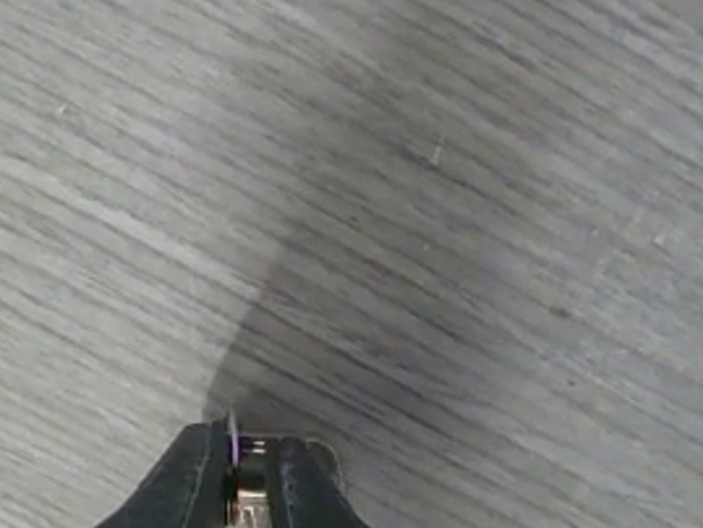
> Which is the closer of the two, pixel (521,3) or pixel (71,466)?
Pixel (521,3)
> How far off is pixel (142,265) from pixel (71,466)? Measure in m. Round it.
Approx. 0.03 m
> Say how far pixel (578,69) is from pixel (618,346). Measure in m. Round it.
Approx. 0.04 m
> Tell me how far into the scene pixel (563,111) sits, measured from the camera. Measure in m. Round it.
Approx. 0.14 m
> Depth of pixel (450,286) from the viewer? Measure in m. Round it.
Approx. 0.14 m
